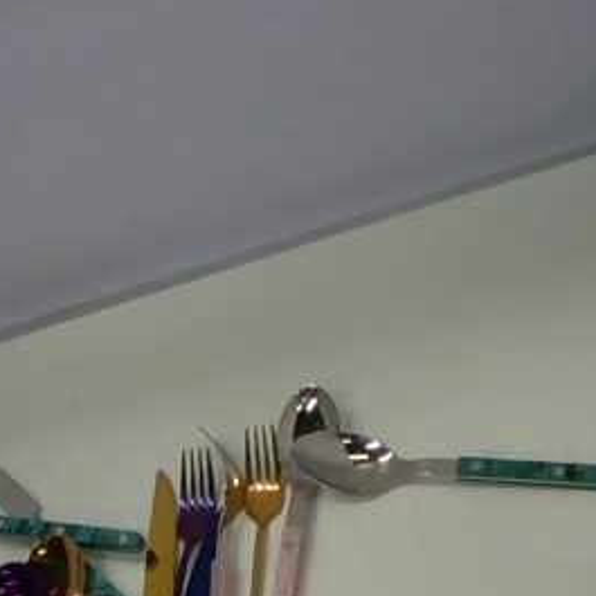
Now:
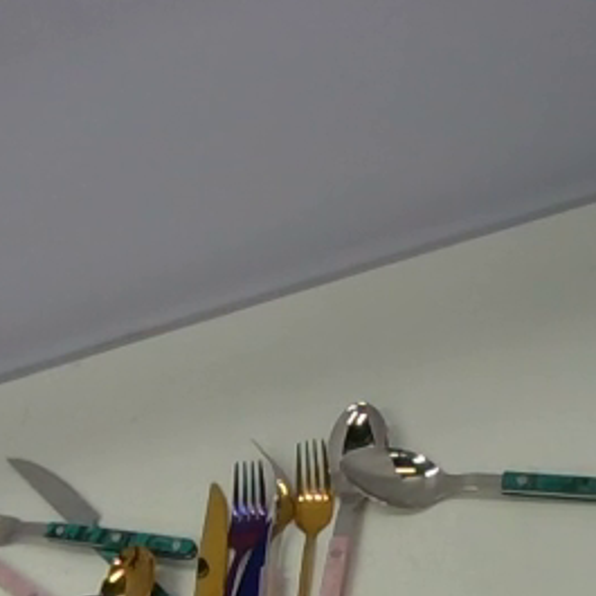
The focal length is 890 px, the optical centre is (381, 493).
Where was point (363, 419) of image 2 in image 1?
[313, 404]
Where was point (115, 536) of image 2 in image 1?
[58, 529]
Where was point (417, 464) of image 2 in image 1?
[370, 450]
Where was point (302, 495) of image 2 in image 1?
[252, 485]
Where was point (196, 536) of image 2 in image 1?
[143, 528]
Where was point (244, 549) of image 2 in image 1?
[193, 542]
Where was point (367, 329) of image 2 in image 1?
[315, 305]
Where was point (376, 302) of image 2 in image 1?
[323, 276]
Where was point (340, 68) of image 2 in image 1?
[280, 30]
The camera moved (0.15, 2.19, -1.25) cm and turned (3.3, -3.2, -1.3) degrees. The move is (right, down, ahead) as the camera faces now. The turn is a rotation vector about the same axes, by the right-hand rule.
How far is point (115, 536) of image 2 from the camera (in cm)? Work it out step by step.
Match in image 1: (58, 529)
Lens distortion: small
Corrected for the turn = (58, 529) rotated by (-3.3, 3.2, 1.3) degrees = (111, 573)
Disparity in y = 573 - 536 = 37 px
Pixels from centre = 573 - 493 = 80 px
Depth = (focal length · move down - pixels from centre · move ahead) / disparity = (890 · 2.19 - 80 · (-1.25)) / 37 = (1949.1 - (-100)) / 37 = 2049.1 / 37 = 55.4 cm
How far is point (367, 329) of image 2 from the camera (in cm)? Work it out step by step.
Match in image 1: (315, 305)
Lens distortion: small
Corrected for the turn = (315, 305) rotated by (-3.3, 3.2, 1.3) degrees = (369, 357)
Disparity in y = 357 - 329 = 28 px
Pixels from centre = 357 - 493 = -136 px
Depth = (focal length · move down - pixels from centre · move ahead) / disparity = (890 · 2.19 - (-136) · (-1.25)) / 28 = (1949.1 - 170) / 28 = 1779.1 / 28 = 63.5 cm
